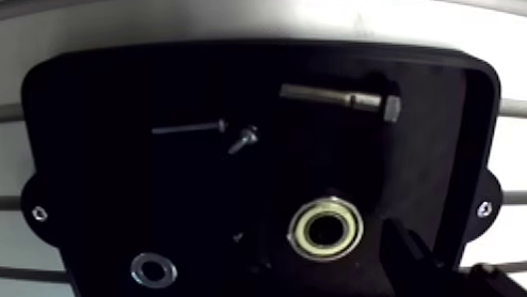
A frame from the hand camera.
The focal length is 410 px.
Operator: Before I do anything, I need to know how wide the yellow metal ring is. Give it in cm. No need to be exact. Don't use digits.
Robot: Three centimetres
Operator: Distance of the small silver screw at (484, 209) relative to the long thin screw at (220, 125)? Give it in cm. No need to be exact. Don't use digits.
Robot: Fourteen centimetres
